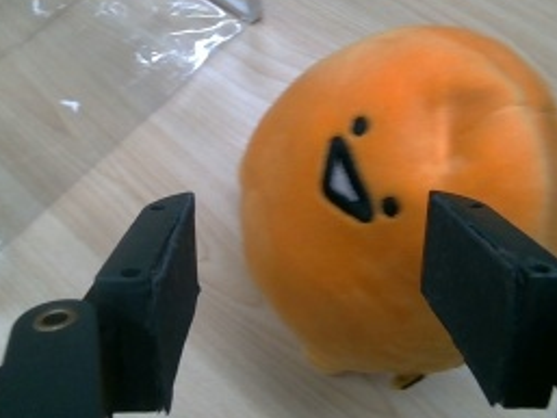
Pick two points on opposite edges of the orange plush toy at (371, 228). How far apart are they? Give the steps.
True span ≈ 10.8 cm
Endpoints: (287, 322), (522, 61)
Span in pixels = √((522 - 287)² + (322 - 61)²) = 351 px
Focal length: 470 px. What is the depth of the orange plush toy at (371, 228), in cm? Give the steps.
Distance from the camera = focal length · true span / span in pixels = 470 · 10.8 / 351 = 14.5 cm
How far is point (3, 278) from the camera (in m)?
0.240
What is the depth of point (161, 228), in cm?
8.6
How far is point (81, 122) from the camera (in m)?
0.280
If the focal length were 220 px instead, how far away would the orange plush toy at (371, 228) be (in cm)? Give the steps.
Distance from the camera = focal length · true span / span in pixels = 220 · 10.8 / 351 = 6.8 cm
